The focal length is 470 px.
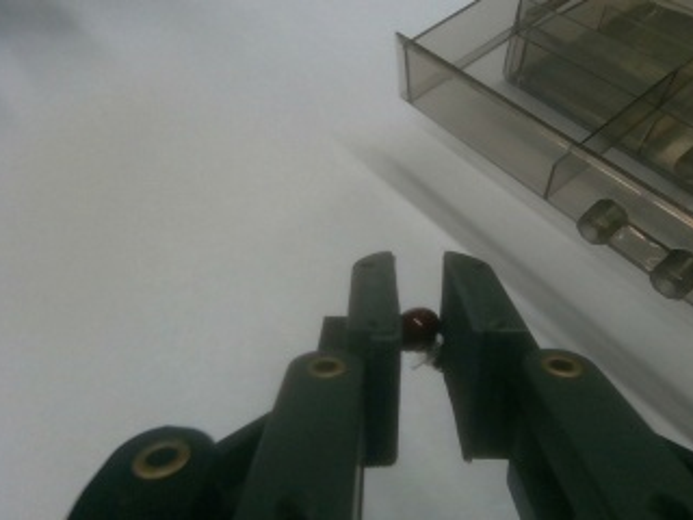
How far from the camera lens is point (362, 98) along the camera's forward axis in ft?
0.819

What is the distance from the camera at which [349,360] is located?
71 mm

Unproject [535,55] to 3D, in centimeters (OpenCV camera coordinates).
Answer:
(9.1, -9.8, 22.0)

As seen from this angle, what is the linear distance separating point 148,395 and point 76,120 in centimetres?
17.1

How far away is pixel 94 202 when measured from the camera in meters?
0.223

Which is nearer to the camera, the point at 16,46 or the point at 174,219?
the point at 174,219

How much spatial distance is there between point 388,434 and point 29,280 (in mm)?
184

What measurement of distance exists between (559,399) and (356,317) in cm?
3.3

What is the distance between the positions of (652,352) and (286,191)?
6.25 inches

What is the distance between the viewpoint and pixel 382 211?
20.4 centimetres

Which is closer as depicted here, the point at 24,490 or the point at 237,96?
the point at 24,490

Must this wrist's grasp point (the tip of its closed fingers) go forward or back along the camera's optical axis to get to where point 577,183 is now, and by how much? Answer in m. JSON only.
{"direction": "forward", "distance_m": 0.030}

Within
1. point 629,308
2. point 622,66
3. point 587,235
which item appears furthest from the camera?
point 622,66

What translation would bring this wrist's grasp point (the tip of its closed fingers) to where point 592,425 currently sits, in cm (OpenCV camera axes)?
(1.4, 1.4, -5.6)

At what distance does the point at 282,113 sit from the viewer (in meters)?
0.248

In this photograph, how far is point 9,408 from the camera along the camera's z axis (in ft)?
0.552

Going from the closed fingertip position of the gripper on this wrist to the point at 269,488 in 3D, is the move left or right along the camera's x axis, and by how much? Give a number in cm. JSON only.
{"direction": "left", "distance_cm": 2.4}

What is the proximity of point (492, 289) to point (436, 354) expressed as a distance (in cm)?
2.2

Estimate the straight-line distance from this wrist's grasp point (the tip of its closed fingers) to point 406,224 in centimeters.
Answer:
9.0

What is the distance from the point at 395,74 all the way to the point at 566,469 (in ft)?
0.796

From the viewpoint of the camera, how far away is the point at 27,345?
0.182 meters

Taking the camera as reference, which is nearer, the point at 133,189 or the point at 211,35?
the point at 133,189

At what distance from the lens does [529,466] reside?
0.224 ft

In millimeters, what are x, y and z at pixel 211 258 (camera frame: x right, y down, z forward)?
(-55, 0, 197)

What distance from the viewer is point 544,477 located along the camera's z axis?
0.063 meters

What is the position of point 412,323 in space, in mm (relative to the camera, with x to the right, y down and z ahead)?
(14, 13, 96)

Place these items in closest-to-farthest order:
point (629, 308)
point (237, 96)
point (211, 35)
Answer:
point (629, 308) → point (237, 96) → point (211, 35)
